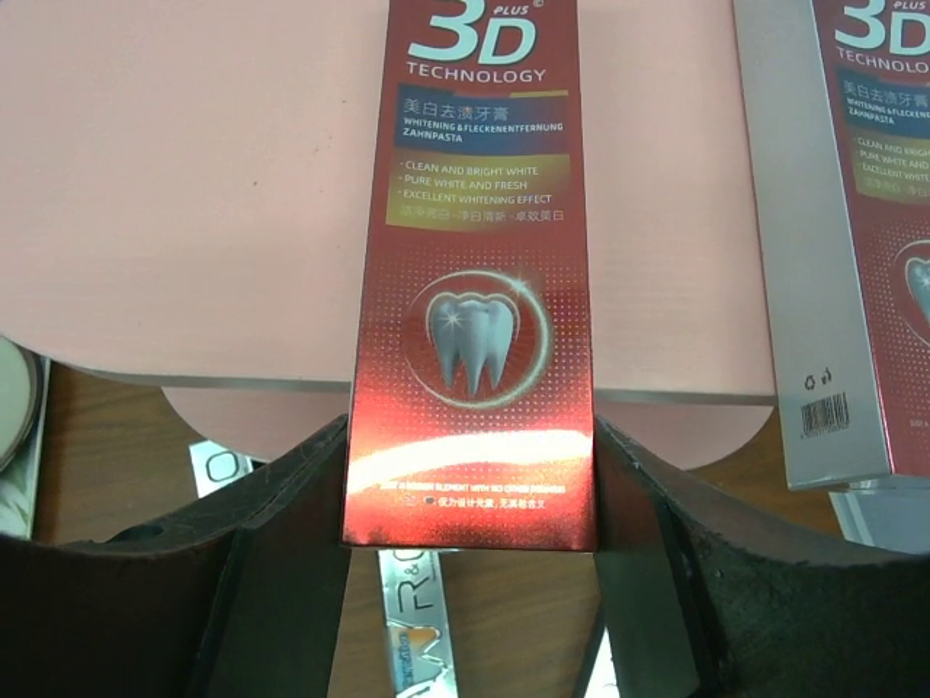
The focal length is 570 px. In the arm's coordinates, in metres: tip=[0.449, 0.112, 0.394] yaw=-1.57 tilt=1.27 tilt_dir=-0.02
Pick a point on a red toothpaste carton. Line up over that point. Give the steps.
Red toothpaste carton: at (472, 428)
Spot straight below the gripper: (471, 426)
Offset right in the picture: about 0.000 m
Offset up in the picture: about -0.006 m
Picture right, in the arm's axes = (cos(yaw), sin(yaw)) = (cos(-1.57), sin(-1.57)) = (0.001, -1.000)
Picture up, in the arm's axes = (-sin(yaw), cos(yaw)) = (1.000, 0.001)
Move = offset right * picture right + offset up * picture up = 0.000 * (0.001, -1.000) + (-0.006) * (1.000, 0.001) = (-0.006, 0.000) m
Target = tip + move = (0.449, 0.112) + (-0.006, 0.000) = (0.443, 0.112) m
Distance to move = sqrt((-0.006)^2 + 0.000^2) = 0.006 m
Lined up already (within 0.02 m)? 0.006 < 0.02, so yes
